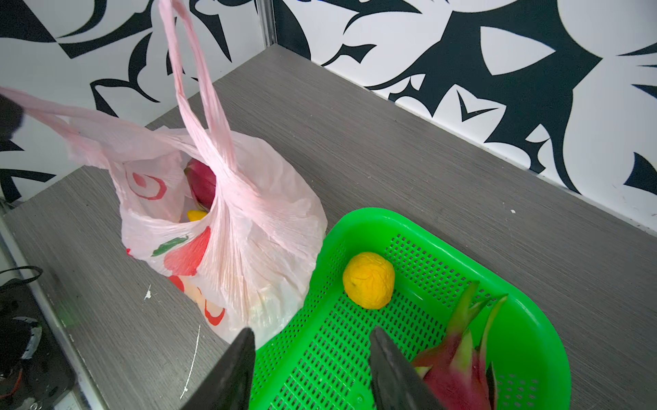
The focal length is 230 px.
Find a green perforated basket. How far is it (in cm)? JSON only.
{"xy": [311, 363], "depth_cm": 30.2}
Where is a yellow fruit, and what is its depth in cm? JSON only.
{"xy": [368, 278], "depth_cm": 29.1}
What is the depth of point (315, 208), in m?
0.25
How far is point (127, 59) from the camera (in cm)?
49.4
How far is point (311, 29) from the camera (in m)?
0.62
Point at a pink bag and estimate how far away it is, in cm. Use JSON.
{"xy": [238, 258], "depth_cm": 20.5}
